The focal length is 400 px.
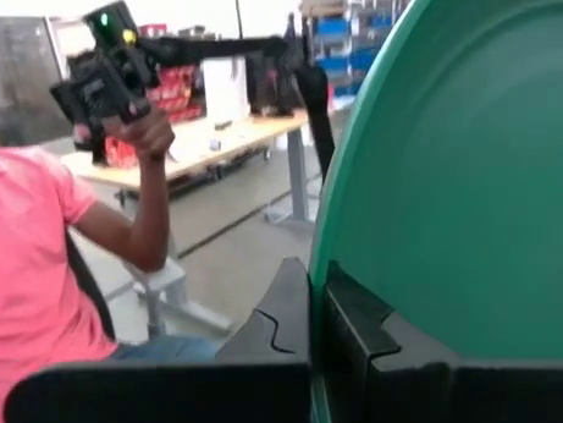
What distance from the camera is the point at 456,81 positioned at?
0.121 meters

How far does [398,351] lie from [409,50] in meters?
0.080

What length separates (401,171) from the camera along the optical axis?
0.124 metres

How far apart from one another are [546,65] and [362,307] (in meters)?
0.109

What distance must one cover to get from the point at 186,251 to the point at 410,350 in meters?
2.658

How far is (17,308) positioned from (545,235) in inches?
30.89

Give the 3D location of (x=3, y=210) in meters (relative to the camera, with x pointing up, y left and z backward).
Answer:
(0.001, 0.482, -0.672)

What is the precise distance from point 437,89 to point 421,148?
0.018m

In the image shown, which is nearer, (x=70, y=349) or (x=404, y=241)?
(x=404, y=241)

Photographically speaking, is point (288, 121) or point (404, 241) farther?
point (288, 121)

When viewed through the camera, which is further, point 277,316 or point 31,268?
point 31,268

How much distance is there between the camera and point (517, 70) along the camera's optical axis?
0.412 ft

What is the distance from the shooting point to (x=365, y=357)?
0.062 metres

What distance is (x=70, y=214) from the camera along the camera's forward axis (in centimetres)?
77.2

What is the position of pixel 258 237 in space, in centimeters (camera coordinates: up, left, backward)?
(-18.1, 16.0, -272.5)

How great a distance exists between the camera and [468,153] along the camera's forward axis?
12.8 cm

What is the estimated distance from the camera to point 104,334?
32.15 inches

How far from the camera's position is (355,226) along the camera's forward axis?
119 millimetres

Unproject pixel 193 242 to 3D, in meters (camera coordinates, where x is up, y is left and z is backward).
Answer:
(-0.214, 0.604, -2.712)

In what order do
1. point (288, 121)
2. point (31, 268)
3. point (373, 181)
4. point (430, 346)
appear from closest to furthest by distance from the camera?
point (430, 346) → point (373, 181) → point (31, 268) → point (288, 121)

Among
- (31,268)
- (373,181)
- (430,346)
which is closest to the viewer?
(430,346)

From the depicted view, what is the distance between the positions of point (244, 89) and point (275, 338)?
7.418ft

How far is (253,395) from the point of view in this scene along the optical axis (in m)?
0.035
